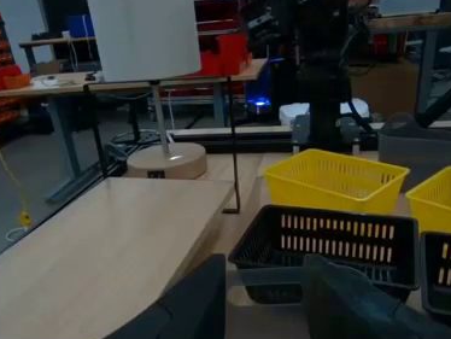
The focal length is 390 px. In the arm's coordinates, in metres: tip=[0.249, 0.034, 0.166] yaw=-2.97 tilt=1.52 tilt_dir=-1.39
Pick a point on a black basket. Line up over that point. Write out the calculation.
Black basket: pixel (368, 241)
Spot straight below the gripper: below the picture
Offset right in the picture ≈ 0.114 m
Offset up in the picture ≈ 0.264 m
Picture right, in the arm's axes = (cos(yaw), sin(yaw)) = (cos(-2.97), sin(-2.97)) = (-0.985, -0.171)
Picture up, in the arm's axes = (-sin(yaw), cos(yaw)) = (0.171, -0.985)
Move = offset right × picture right + offset up × picture up = 0.114 × (-0.985, -0.171) + 0.264 × (0.171, -0.985) = (-0.067, -0.280) m
Target = tip + move = (0.249, 0.034) + (-0.067, -0.280) = (0.182, -0.246) m
Distance to move = √((-0.067)² + (-0.280)²) = 0.288 m
Lined up before moving (within 0.02 m)? 0.288 ≥ 0.02, so no
